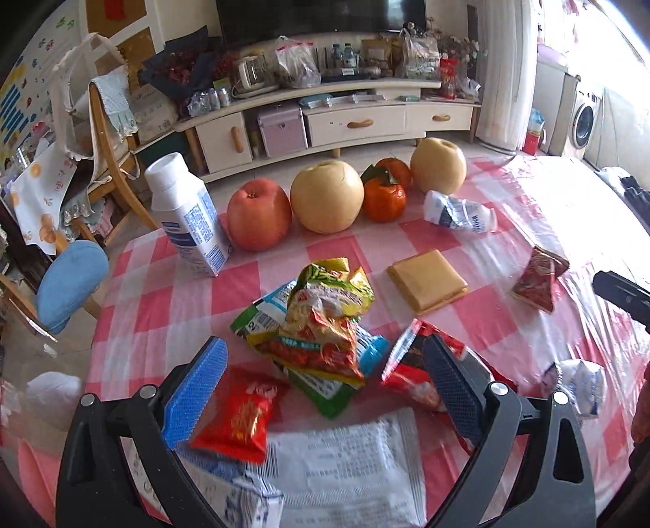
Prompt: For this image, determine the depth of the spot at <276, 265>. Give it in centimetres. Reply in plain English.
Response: In this image, the depth of the spot at <276, 265> is roughly 26.1 cm.

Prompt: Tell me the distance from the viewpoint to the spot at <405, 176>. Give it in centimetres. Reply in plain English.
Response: The spot at <405, 176> lies at roughly 29.3 cm from the camera.

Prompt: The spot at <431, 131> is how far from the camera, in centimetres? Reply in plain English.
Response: Relative to the camera, the spot at <431, 131> sits at a depth of 139.4 cm.

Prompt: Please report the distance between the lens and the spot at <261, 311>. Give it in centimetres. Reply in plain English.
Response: The spot at <261, 311> is at a depth of 19.7 cm.

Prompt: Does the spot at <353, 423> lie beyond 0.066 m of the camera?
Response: yep

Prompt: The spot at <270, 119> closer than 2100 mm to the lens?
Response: yep

